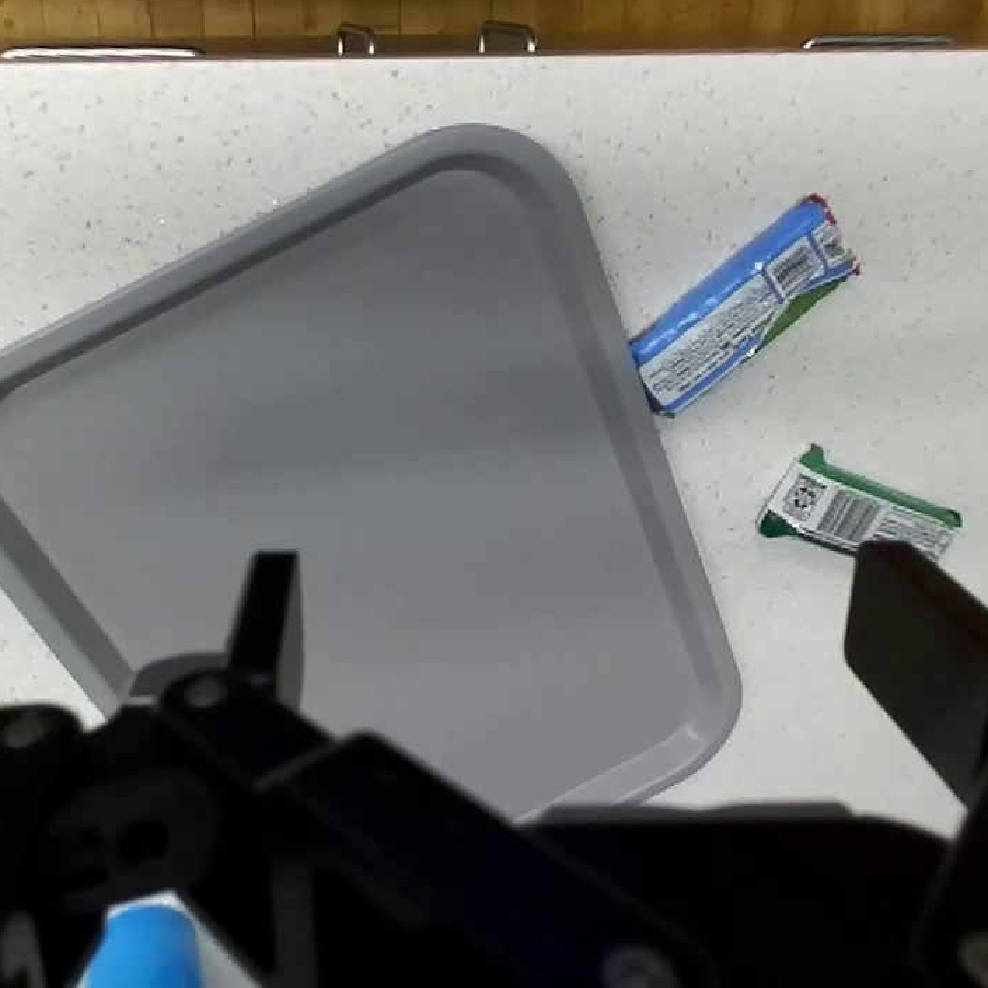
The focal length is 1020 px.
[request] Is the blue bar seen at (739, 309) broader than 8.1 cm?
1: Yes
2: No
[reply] 2
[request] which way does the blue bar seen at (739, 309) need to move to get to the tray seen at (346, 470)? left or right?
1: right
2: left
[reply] 2
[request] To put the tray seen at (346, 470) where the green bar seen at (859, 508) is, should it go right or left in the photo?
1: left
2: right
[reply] 2
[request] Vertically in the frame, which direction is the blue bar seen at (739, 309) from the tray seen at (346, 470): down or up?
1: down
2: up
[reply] 2
